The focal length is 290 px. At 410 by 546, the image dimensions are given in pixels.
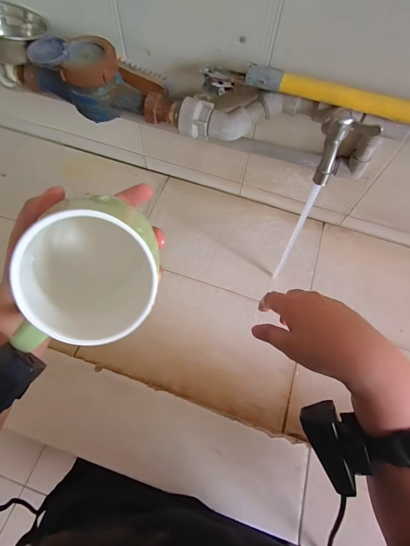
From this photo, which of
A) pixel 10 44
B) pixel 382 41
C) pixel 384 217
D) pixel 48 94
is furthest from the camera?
pixel 384 217

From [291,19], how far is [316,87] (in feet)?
0.465

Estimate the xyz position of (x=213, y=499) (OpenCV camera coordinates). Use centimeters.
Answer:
(1.0, 26.5, 34.3)

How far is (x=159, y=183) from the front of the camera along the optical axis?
2.420ft

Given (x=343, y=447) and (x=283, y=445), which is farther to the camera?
(x=283, y=445)

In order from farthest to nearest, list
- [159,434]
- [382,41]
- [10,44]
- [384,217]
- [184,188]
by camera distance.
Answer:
1. [184,188]
2. [384,217]
3. [10,44]
4. [382,41]
5. [159,434]

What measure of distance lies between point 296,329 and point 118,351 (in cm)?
38.5

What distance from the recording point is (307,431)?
0.256m

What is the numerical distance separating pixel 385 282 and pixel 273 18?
1.739ft

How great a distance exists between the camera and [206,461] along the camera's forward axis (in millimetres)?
362

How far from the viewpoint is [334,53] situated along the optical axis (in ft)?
1.495

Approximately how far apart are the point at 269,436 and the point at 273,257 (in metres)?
0.378

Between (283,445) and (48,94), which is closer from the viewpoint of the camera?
(283,445)

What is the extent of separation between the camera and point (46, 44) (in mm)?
452

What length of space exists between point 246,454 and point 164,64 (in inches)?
24.28

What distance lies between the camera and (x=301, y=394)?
0.539m

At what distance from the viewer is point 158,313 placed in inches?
22.78

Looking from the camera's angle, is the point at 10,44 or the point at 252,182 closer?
the point at 10,44

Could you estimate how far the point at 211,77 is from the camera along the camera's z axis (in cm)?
45.8

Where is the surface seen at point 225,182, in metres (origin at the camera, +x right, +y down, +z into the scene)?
(0.051, -0.219, 0.710)

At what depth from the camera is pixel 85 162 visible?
764 mm

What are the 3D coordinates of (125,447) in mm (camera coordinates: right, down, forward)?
(-97, 215, 363)

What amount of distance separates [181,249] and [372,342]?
18.43 inches
